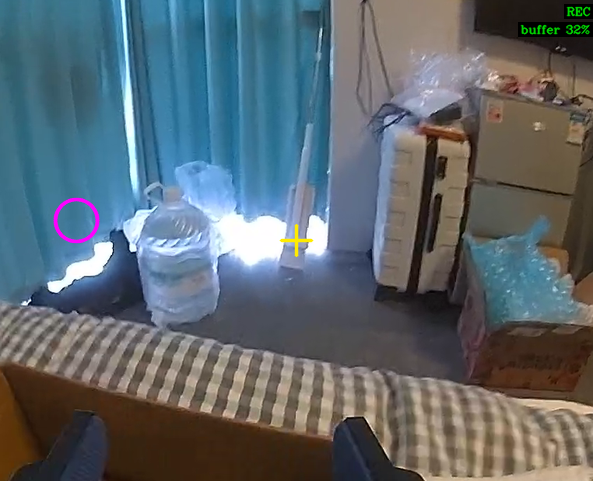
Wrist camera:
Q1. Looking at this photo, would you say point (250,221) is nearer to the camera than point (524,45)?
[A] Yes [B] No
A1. B

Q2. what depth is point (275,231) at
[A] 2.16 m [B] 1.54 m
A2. A

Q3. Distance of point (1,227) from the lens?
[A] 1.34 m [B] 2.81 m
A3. A

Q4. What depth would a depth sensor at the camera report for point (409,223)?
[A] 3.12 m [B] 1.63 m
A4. B

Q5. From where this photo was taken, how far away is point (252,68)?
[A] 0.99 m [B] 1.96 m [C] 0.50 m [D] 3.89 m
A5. B

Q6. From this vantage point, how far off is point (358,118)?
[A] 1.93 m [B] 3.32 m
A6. A

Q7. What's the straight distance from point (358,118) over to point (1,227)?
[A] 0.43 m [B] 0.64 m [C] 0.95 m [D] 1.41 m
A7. D

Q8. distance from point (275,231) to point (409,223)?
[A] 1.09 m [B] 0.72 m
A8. B

